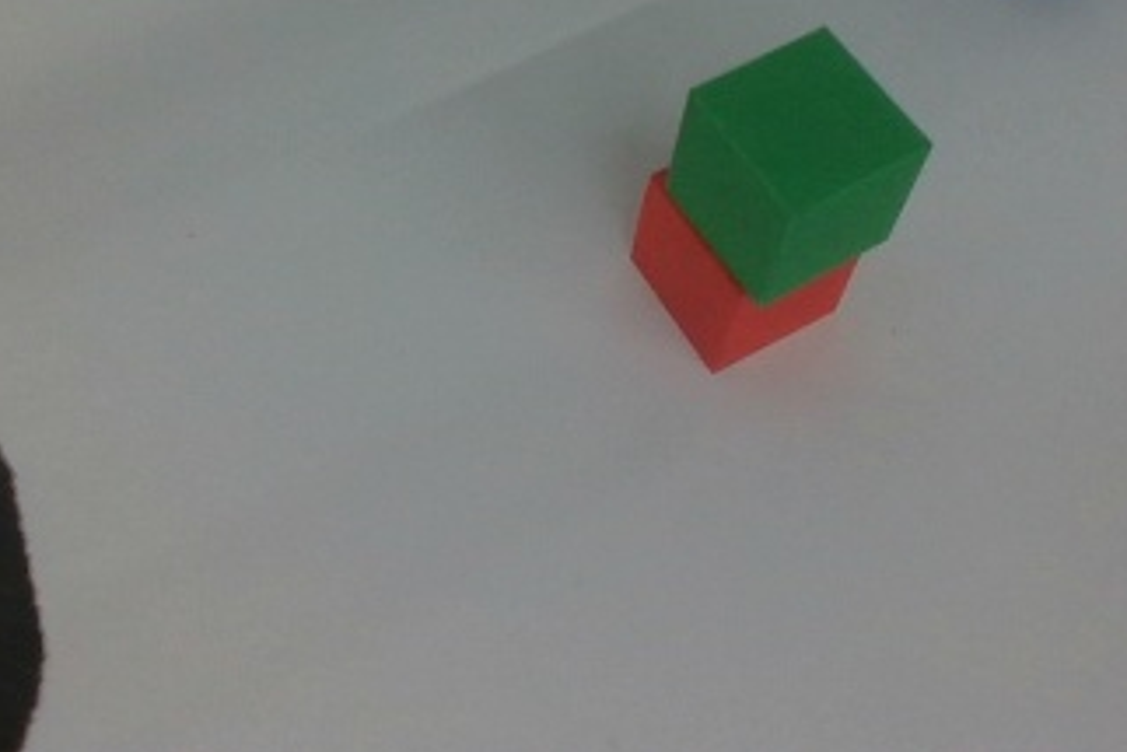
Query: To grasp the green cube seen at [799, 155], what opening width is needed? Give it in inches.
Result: 2.6 inches
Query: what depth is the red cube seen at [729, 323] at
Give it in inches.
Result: 18.6 inches
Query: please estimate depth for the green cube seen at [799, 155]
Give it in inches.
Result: 16.9 inches
